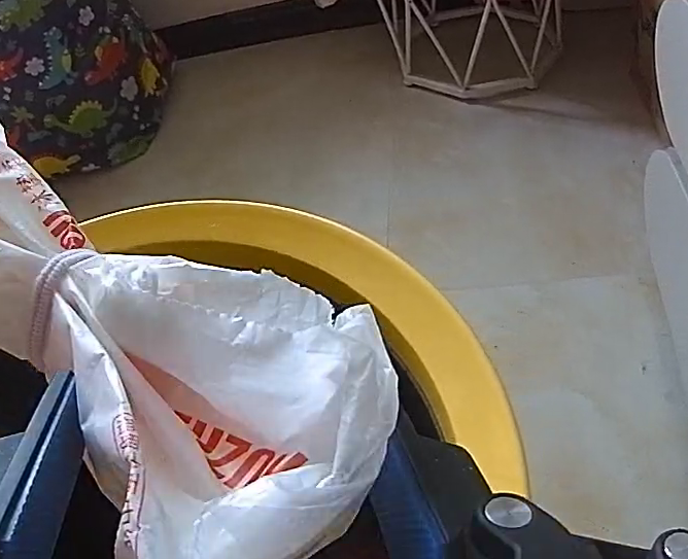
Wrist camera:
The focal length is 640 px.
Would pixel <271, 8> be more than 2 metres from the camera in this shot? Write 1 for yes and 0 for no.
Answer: 0
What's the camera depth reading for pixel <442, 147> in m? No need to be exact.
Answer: It's about 1.04 metres away.
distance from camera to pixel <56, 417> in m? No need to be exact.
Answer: I'd say 0.09 metres.
